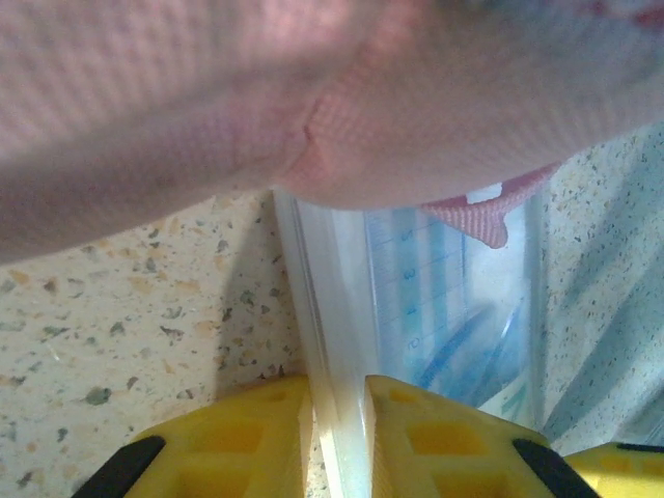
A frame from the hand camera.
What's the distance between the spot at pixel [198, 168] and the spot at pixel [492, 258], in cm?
around 9.1cm
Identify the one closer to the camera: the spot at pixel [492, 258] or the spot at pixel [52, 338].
the spot at pixel [52, 338]
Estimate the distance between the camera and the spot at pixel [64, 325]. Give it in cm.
around 6.3cm
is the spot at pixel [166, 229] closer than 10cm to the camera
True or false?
true
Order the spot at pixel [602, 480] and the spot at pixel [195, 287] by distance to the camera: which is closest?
the spot at pixel [195, 287]
